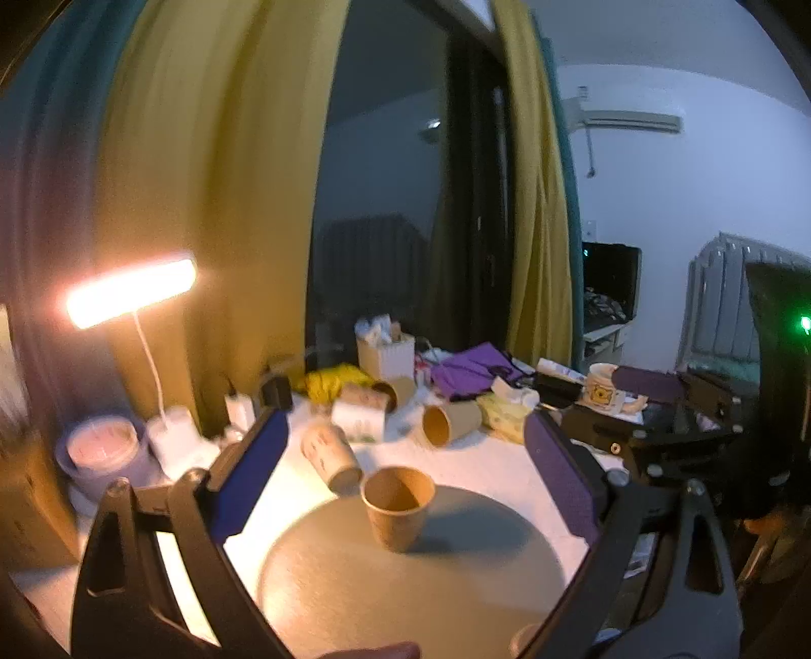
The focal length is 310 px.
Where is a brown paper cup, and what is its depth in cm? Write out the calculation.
Position in the image: (446, 422)
Edges: (423, 429), (482, 418)
Size in the image = √((482 − 423)² + (429 − 418)²) = 60 px
Actual size ≈ 10.2 cm
Distance from the camera = focal length × actual size / size in the image = 310 × 10.2 / 60 = 52.7 cm
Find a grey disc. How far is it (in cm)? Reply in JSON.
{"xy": [480, 575], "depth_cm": 24.1}
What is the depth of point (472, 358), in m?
0.753
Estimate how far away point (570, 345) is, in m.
1.177
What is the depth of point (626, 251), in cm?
149.5
